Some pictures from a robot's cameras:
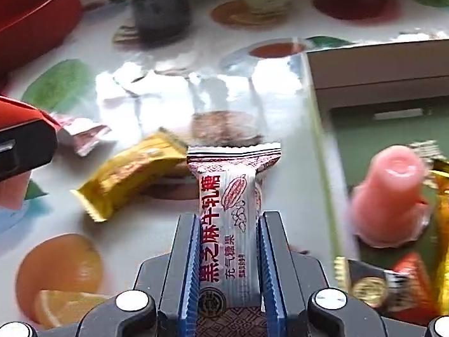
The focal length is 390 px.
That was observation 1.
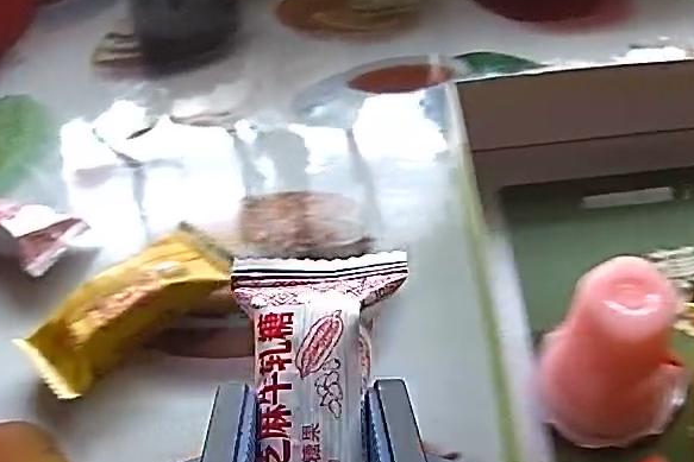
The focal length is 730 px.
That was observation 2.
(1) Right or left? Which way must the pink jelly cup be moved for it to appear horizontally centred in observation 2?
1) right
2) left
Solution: 2)
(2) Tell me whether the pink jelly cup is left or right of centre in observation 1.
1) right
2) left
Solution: 1)
